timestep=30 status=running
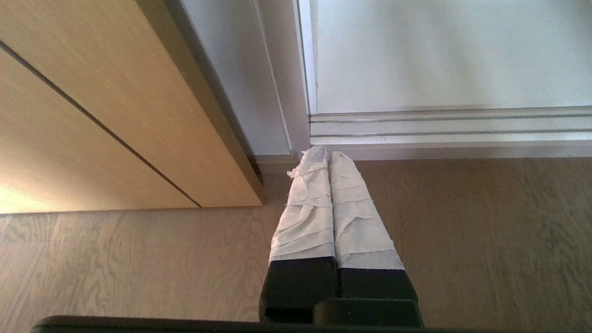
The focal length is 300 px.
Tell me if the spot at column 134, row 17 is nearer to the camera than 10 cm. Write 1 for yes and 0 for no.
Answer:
0
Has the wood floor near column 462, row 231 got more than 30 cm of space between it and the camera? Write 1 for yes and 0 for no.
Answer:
1
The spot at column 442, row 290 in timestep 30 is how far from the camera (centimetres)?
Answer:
63.6 cm.
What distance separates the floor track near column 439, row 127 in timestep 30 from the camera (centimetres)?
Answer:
73.0 cm.
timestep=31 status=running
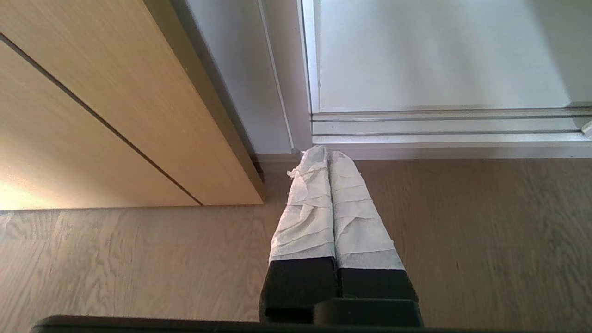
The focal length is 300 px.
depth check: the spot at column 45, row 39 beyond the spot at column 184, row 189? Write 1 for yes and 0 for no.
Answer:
0
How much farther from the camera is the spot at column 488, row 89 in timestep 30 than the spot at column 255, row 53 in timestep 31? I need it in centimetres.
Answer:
31.2 cm.
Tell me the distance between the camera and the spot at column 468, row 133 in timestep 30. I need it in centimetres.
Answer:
71.8 cm.
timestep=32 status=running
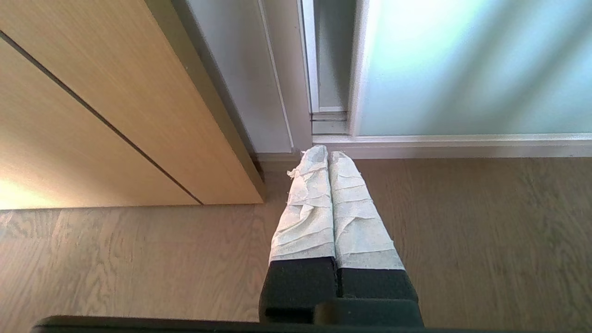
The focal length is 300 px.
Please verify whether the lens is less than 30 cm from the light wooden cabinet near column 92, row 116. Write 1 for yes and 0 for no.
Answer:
0
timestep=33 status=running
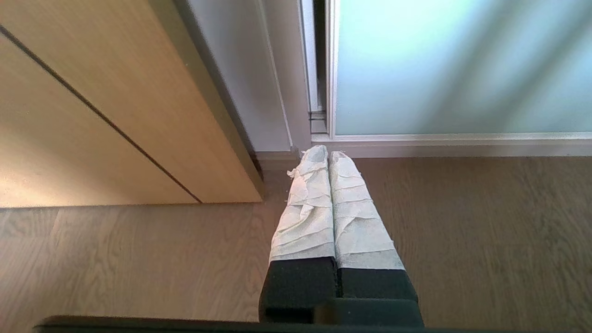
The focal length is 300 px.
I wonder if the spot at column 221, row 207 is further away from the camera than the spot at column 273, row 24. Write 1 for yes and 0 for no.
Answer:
1
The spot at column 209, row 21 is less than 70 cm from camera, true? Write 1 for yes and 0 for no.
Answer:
1
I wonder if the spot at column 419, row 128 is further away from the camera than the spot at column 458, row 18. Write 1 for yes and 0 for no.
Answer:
1
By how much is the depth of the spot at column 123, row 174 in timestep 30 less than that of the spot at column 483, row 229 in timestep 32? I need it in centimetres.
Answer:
13.2 cm.
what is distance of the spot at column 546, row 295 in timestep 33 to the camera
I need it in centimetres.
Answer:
61.9 cm.
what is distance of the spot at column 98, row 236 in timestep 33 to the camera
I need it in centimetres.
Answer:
72.9 cm.
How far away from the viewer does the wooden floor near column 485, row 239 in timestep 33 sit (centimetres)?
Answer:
67.4 cm.
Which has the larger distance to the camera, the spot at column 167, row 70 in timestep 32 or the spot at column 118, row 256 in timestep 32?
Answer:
The spot at column 118, row 256 in timestep 32.
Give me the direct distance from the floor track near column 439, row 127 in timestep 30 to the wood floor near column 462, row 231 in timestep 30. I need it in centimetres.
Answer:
25.0 cm.
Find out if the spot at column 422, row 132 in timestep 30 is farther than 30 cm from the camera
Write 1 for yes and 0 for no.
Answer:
1
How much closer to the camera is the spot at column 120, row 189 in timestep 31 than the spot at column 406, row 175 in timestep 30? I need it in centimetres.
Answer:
12.2 cm.
